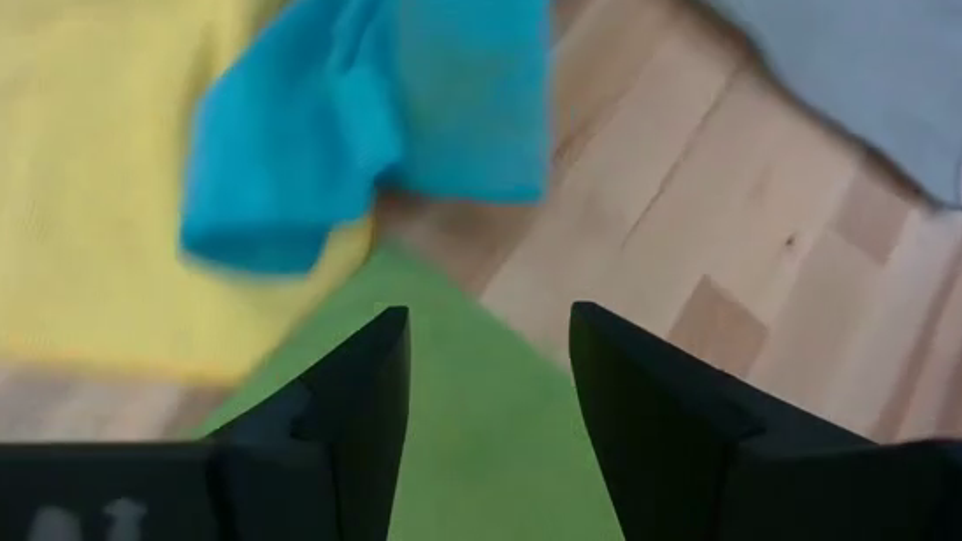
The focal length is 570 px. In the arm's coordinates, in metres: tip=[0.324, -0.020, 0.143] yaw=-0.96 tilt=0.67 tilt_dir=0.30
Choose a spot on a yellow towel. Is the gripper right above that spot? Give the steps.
Yellow towel: pixel (65, 16)
Where the gripper would land: (379, 368)
Error right in the picture ≈ -0.146 m
Error up in the picture ≈ 0.150 m
Picture right, in the arm's axes = (cos(yaw), sin(yaw)) = (cos(-0.96), sin(-0.96)) = (0.574, -0.819)
Picture up, in the arm's axes = (-sin(yaw), cos(yaw)) = (0.819, 0.574)
Move = error right × picture right + error up × picture up = -0.146 × (0.574, -0.819) + 0.150 × (0.819, 0.574) = (0.039, 0.206) m
New position = tip + move = (0.324, -0.020) + (0.039, 0.206) = (0.363, 0.186) m
Length of the move = √(0.039² + 0.206²) = 0.210 m
Lined up (within 0.02 m)? 0.210 ≥ 0.02, so no
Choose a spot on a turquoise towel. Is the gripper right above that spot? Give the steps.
Turquoise towel: pixel (381, 92)
Where the gripper would land: (379, 368)
Error right in the picture ≈ -0.009 m
Error up in the picture ≈ 0.104 m
Picture right, in the arm's axes = (cos(yaw), sin(yaw)) = (cos(-0.96), sin(-0.96)) = (0.574, -0.819)
Picture up, in the arm's axes = (-sin(yaw), cos(yaw)) = (0.819, 0.574)
Move = error right × picture right + error up × picture up = -0.009 × (0.574, -0.819) + 0.104 × (0.819, 0.574) = (0.080, 0.067) m
New position = tip + move = (0.324, -0.020) + (0.080, 0.067) = (0.404, 0.047) m
Length of the move = √(0.080² + 0.067²) = 0.104 m
Lined up (within 0.02 m)? 0.104 ≥ 0.02, so no
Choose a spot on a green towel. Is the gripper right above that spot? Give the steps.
Green towel: pixel (497, 476)
Where the gripper would land: (379, 368)
Error right in the picture ≈ 0.053 m
Error up in the picture ≈ -0.045 m
Picture right, in the arm's axes = (cos(yaw), sin(yaw)) = (cos(-0.96), sin(-0.96)) = (0.574, -0.819)
Picture up, in the arm's axes = (-sin(yaw), cos(yaw)) = (0.819, 0.574)
Move = error right × picture right + error up × picture up = 0.053 × (0.574, -0.819) + (-0.045) × (0.819, 0.574) = (-0.006, -0.069) m
New position = tip + move = (0.324, -0.020) + (-0.006, -0.069) = (0.318, -0.089) m
Length of the move = √((-0.006)² + (-0.069)²) = 0.069 m
Lined up (within 0.02 m)? 0.069 ≥ 0.02, so no
